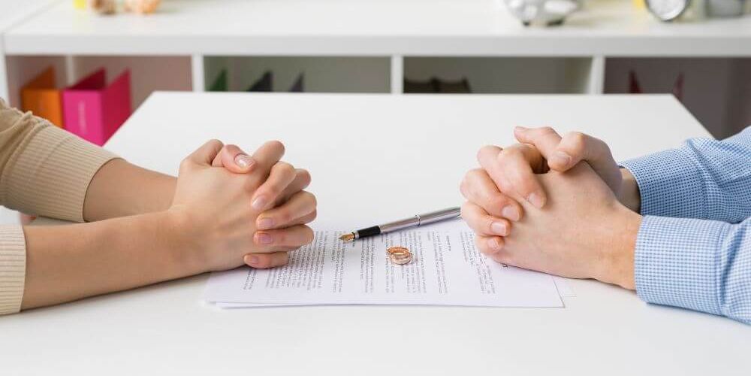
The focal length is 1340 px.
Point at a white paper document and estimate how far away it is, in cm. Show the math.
Location: (383, 278)
Opposite edges: (209, 281), (548, 275)
Size in the image = sqrt((548 - 209)^2 + (281 - 275)^2) = 339 px
True size: about 29.7 cm
Distance = focal length * true size / size in the image = 1340 * 29.7 / 339 = 117.4 cm
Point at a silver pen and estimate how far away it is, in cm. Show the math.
Location: (403, 224)
Opposite edges: (339, 238), (460, 210)
Size in the image = sqrt((460 - 339)^2 + (238 - 210)^2) = 124 px
True size: about 11.7 cm
Distance = focal length * true size / size in the image = 1340 * 11.7 / 124 = 126.4 cm
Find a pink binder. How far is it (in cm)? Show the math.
Location: (97, 106)
Opposite edges: (70, 131), (130, 75)
Size in the image = sqrt((130 - 70)^2 + (131 - 75)^2) = 82 px
True size: about 13.4 cm
Distance = focal length * true size / size in the image = 1340 * 13.4 / 82 = 219.0 cm
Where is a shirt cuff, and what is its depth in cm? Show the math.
Location: (679, 262)
Opposite edges: (666, 217), (692, 309)
Size in the image = sqrt((692 - 666)^2 + (309 - 217)^2) = 96 px
True size: about 8.2 cm
Distance = focal length * true size / size in the image = 1340 * 8.2 / 96 = 114.5 cm
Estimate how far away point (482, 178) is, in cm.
120.5
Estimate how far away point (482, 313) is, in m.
1.129
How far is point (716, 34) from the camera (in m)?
2.119
